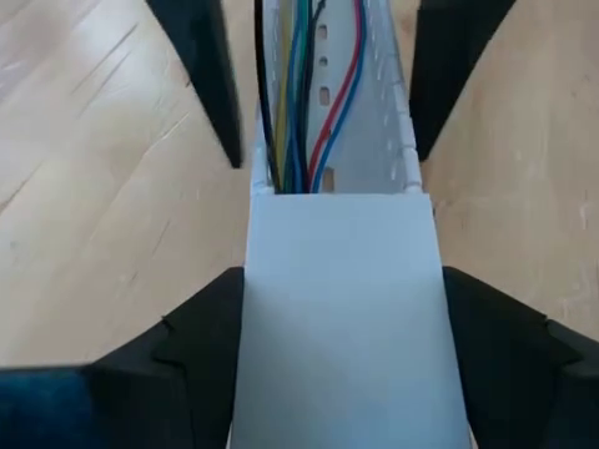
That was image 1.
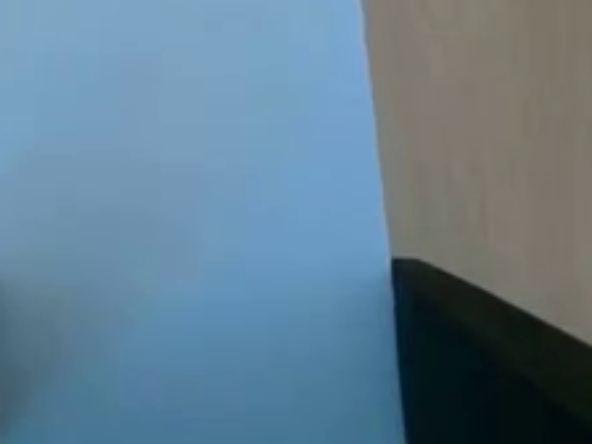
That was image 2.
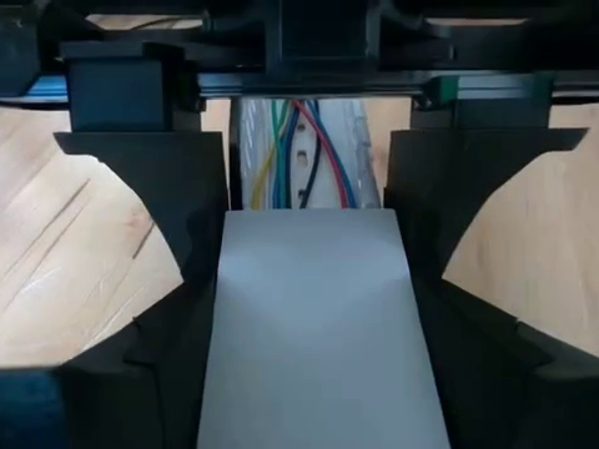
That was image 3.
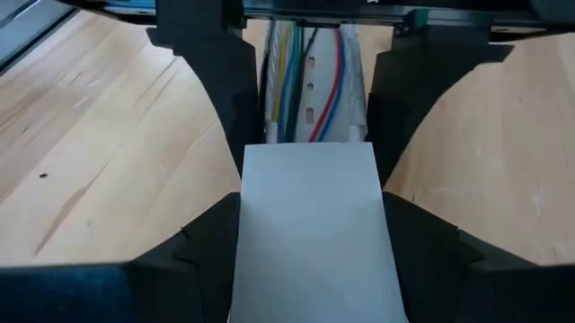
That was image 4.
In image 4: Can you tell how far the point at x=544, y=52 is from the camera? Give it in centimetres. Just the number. 19.6
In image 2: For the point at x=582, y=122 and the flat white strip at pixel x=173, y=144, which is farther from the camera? point at x=582, y=122
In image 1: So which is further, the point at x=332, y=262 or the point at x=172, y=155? point at x=172, y=155
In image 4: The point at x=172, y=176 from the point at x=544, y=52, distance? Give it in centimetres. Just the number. 25.6
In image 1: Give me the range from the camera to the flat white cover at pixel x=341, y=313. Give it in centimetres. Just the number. 9.2
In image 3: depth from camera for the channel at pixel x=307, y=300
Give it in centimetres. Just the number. 9.6
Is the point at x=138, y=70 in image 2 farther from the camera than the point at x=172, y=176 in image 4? no
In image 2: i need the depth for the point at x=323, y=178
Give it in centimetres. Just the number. 10.3
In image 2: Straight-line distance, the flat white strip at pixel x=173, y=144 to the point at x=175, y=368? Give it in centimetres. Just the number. 2.6
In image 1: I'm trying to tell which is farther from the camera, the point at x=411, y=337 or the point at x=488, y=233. point at x=488, y=233
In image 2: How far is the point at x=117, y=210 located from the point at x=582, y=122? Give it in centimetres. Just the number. 6.4
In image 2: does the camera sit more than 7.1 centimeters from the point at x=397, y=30 yes
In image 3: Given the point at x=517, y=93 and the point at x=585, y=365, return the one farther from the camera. point at x=517, y=93
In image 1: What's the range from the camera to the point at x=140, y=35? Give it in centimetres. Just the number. 23.1
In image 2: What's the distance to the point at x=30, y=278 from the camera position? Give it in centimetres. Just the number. 9.4
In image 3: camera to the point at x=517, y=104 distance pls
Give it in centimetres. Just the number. 9.1
